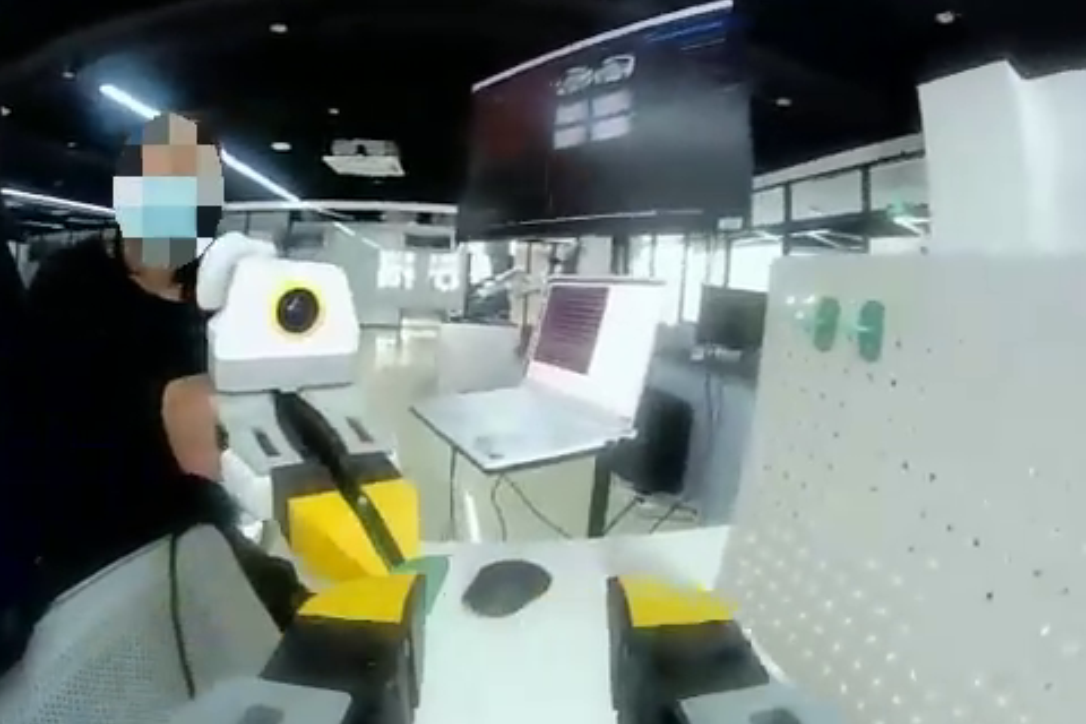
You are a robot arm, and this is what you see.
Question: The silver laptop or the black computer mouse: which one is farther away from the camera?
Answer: the silver laptop

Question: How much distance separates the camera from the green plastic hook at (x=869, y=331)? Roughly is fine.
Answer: 28 cm

